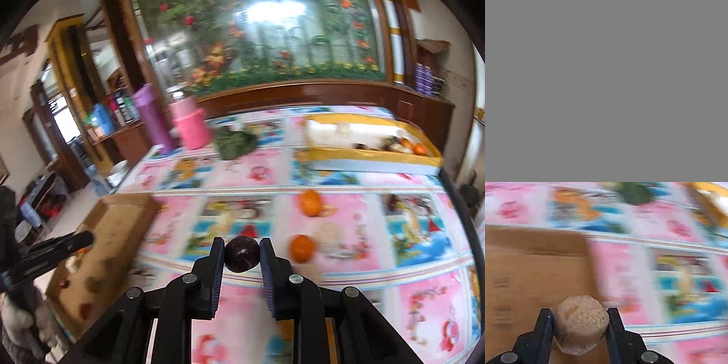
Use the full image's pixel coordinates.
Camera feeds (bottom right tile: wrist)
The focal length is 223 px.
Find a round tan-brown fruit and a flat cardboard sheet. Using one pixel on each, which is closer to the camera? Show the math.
Round tan-brown fruit: pixel (581, 328), depth ≈ 10.3 cm
Flat cardboard sheet: pixel (493, 273), depth ≈ 24.3 cm
Compare the depths: 10.3 < 24.3
Answer: round tan-brown fruit
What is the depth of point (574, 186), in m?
0.420
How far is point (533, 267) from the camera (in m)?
0.259
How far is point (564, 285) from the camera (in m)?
0.251
